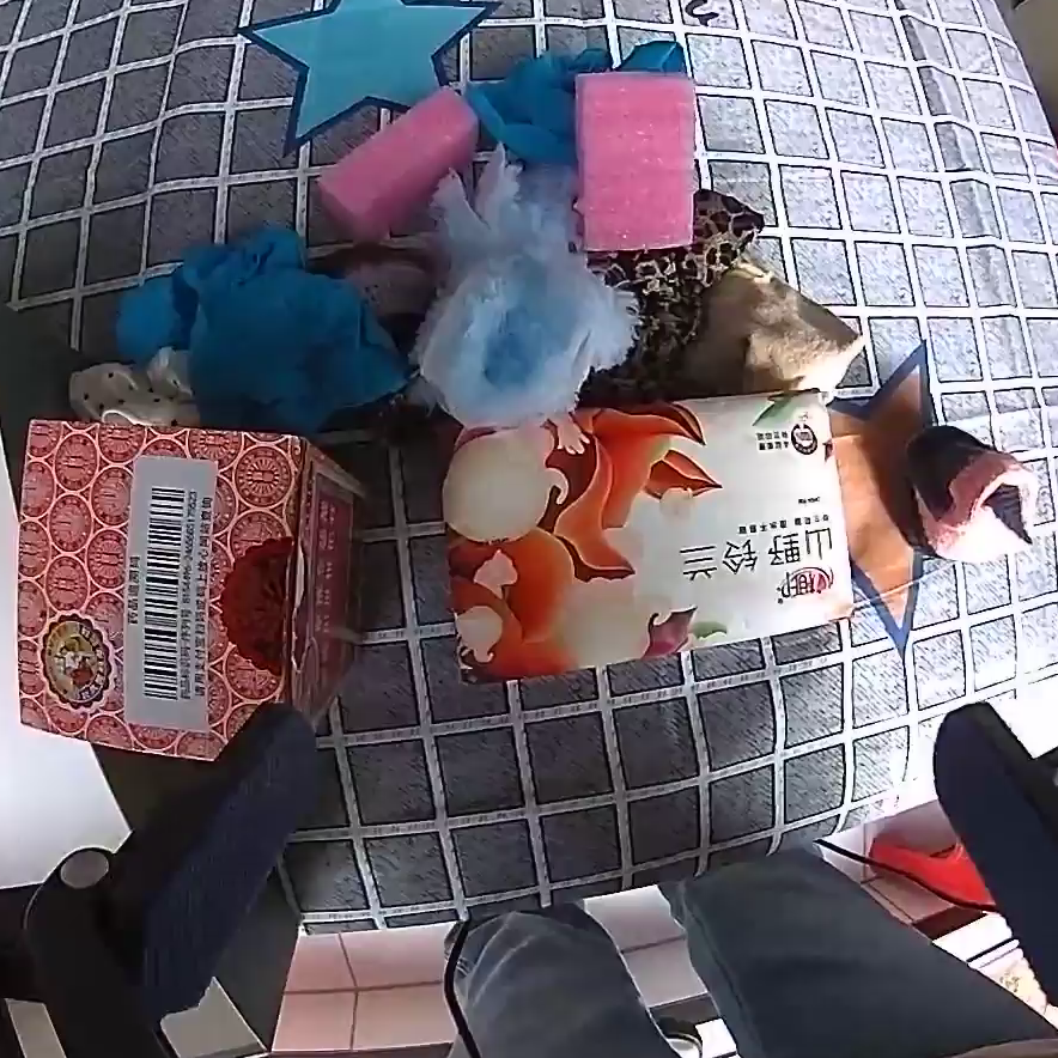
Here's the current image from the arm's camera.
Counting sideways only, which of the pink knitted sock at (971, 493) or the orange-and-white soft tissue pack sits farther from the right side of the frame? the orange-and-white soft tissue pack
If the arm picks up objects in order from the right of the image to the left, which does it grab first, the orange-and-white soft tissue pack or the pink knitted sock at (971, 493)? the pink knitted sock
If one arm comes in from the left edge of the photo and another from the right, which arm is nearer to the red patterned carton at (175, 583), right or left? left
